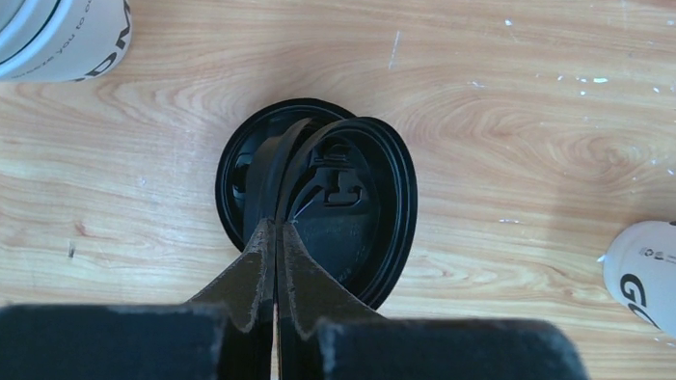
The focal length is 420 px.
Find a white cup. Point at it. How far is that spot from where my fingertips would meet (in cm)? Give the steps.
Where the fingertips would meet: pixel (276, 229), depth: about 14.9 cm
White cup: pixel (643, 257), depth: about 24.5 cm
Forward = object depth - fingertip depth = 24.5 - 14.9 = 9.6 cm
Right of the fingertips: about 21.7 cm
Down from the fingertips: about 2.9 cm
Distance = sqrt(forward^2 + right^2 + down^2) = sqrt(9.6^2 + 21.7^2 + 2.9^2) = 23.9 cm
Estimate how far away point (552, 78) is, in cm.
25.2
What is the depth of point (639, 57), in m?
0.254
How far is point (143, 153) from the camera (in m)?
0.239
